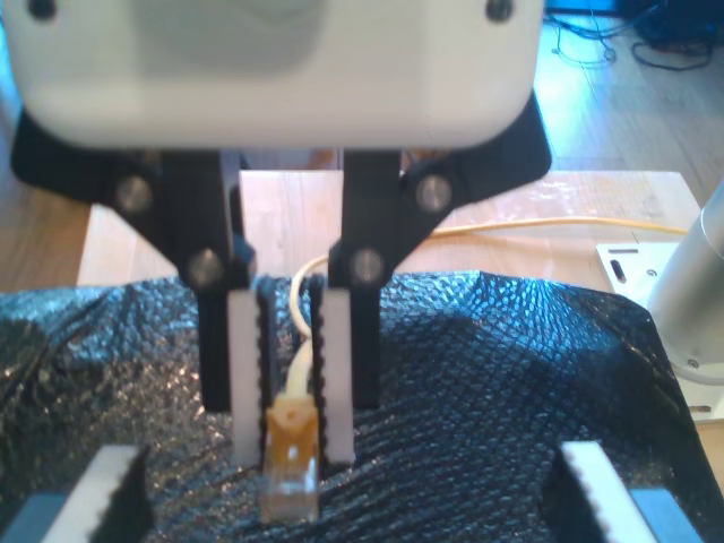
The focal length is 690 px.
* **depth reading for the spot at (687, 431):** 45 cm
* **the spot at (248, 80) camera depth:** 10 cm
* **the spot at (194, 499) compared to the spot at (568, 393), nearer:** the spot at (194, 499)
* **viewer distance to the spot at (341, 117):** 10 cm
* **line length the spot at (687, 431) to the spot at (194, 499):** 31 cm
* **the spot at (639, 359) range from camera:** 48 cm
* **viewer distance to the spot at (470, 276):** 51 cm
